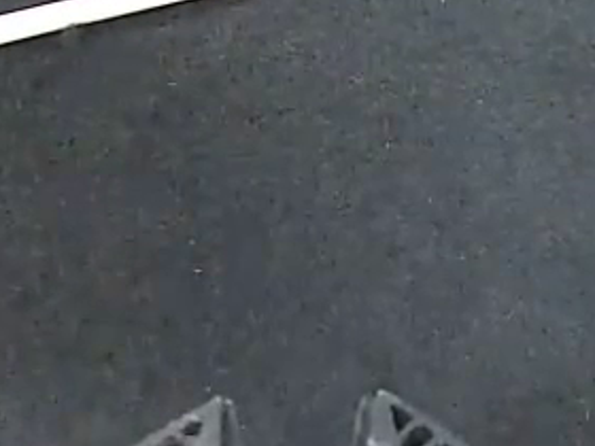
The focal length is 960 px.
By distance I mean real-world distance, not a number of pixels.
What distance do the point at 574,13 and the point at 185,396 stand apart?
0.419 ft

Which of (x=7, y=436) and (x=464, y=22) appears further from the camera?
(x=464, y=22)

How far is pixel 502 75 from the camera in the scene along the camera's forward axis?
0.220 metres

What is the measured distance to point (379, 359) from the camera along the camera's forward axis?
0.189 m

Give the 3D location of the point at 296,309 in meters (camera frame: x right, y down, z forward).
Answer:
(0.000, 0.017, 0.193)

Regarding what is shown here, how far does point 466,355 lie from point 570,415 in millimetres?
23

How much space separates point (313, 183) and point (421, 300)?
0.112 feet

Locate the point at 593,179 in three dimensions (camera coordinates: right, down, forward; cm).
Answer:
(6.5, -0.9, 21.1)

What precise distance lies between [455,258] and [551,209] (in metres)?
0.025

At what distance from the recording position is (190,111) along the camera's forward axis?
211 millimetres

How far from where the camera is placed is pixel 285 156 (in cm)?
20.8

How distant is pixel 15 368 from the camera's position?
7.22 inches

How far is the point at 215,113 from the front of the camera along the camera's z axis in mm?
211

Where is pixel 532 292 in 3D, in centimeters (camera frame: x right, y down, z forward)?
(4.9, 1.4, 19.8)

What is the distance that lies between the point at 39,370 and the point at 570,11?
0.474ft

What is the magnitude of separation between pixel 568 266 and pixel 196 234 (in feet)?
0.255

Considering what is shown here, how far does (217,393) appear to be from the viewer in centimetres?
18.3

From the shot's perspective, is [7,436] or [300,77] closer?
[7,436]

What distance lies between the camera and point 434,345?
0.628 ft

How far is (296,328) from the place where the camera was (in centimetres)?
19.1
